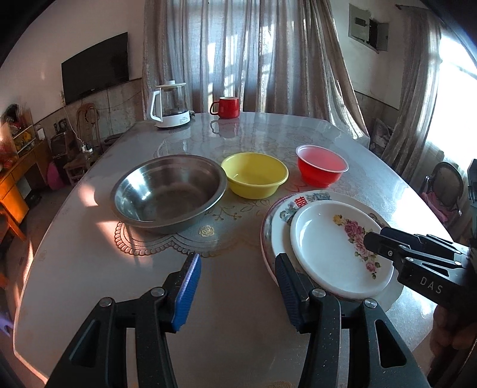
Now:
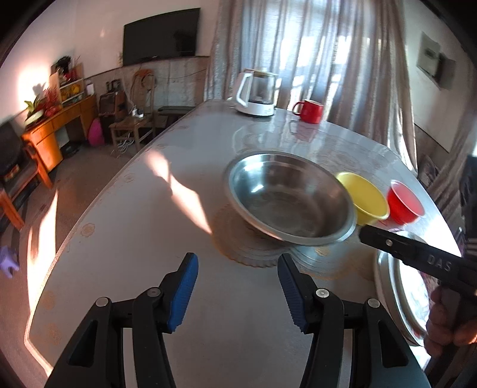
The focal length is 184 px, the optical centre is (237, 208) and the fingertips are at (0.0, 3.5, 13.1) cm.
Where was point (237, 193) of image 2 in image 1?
[126, 205]
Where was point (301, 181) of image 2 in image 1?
[176, 175]
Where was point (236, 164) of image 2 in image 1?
[120, 184]
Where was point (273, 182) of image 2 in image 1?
[156, 185]
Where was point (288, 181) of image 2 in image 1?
[166, 179]
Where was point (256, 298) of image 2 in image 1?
[143, 280]
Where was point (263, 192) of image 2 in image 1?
[153, 196]
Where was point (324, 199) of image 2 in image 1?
[204, 182]
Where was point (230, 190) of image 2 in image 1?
[115, 206]
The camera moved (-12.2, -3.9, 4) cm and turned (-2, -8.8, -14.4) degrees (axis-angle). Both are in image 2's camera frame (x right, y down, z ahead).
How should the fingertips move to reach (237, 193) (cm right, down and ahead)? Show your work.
Same point in image 1: (126, 205)
Lens distortion: too large to triangulate
Estimated depth ≈ 22.9 cm
Right of the camera = (x − centre x) × depth ÷ focal length = (237 − 237) × 22.9 ÷ 184 = 0.0 cm
Down from the camera = (y − centre y) × depth ÷ focal length = (193 − 208) × 22.9 ÷ 184 = -1.9 cm
Offset = (right, down, depth) − fingertips = (0.0, -1.9, 22.9) − (0.0, 3.5, 13.1) = (0.0, -5.4, 9.8) cm
If I closed now, would that point be between the fingertips? no
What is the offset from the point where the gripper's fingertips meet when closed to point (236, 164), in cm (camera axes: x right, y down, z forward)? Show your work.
Same point in image 1: (120, 184)
Lens distortion: too large to triangulate
Estimated depth ≈ 23.7 cm
Right of the camera = (x − centre x) × depth ÷ focal length = (236 − 237) × 23.7 ÷ 184 = -0.1 cm
Down from the camera = (y − centre y) × depth ÷ focal length = (164 − 208) × 23.7 ÷ 184 = -5.7 cm
Offset = (right, down, depth) − fingertips = (-0.1, -5.7, 23.7) − (0.0, 3.5, 13.1) = (-0.1, -9.2, 10.6) cm
If I closed now, would that point be between the fingertips? no
